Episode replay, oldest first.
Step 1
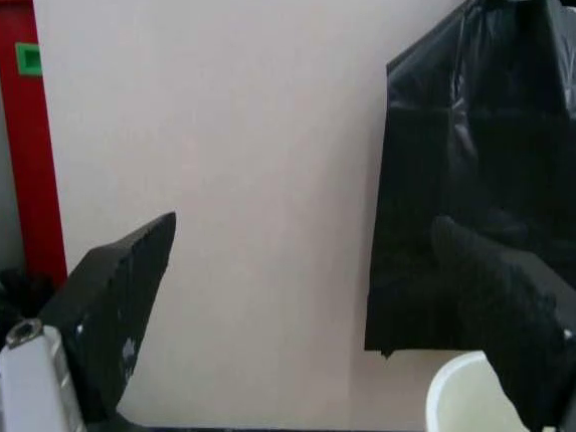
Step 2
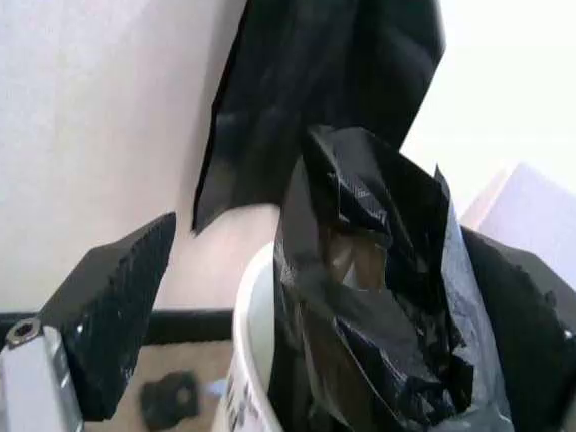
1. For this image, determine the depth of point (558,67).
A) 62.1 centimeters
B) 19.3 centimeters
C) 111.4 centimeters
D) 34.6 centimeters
A) 62.1 centimeters
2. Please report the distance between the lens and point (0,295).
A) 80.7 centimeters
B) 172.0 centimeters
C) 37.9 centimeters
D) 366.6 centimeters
C) 37.9 centimeters
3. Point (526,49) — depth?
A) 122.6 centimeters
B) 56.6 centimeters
B) 56.6 centimeters
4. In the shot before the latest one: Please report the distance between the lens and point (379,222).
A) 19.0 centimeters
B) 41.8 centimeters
B) 41.8 centimeters
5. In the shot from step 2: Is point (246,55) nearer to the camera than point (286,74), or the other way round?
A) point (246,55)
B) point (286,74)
A) point (246,55)
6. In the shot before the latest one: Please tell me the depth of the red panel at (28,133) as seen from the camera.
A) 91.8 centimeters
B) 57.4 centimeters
B) 57.4 centimeters
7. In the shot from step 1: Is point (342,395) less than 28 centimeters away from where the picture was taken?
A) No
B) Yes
A) No
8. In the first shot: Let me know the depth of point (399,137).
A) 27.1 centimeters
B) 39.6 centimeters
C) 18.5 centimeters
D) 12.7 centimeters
B) 39.6 centimeters
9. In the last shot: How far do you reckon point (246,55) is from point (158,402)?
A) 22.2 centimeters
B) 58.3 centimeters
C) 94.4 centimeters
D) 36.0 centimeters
D) 36.0 centimeters
